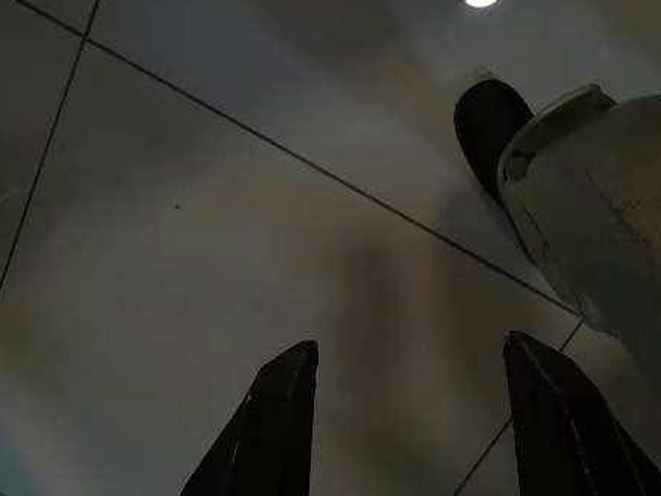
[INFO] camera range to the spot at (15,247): 27.6 inches.
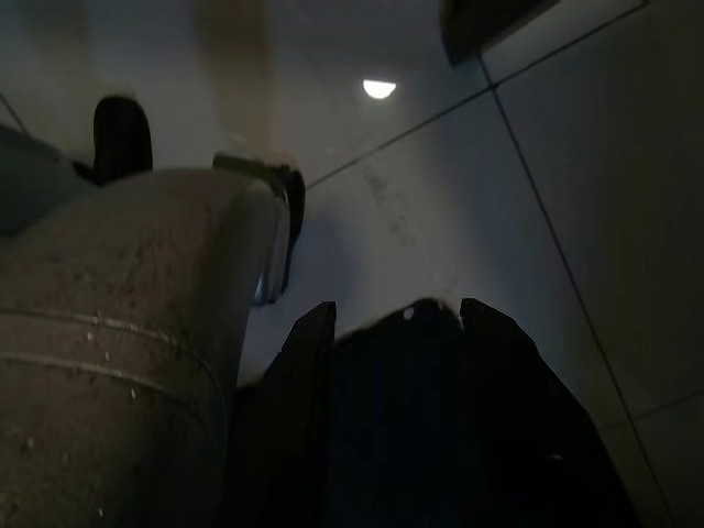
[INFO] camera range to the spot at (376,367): 27.2 inches.
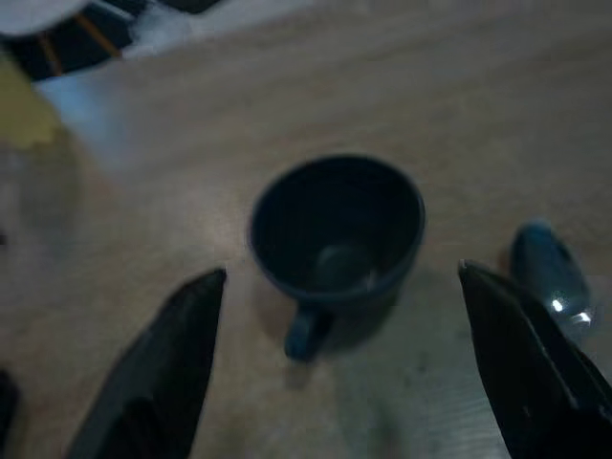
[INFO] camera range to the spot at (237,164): 13.8 inches.
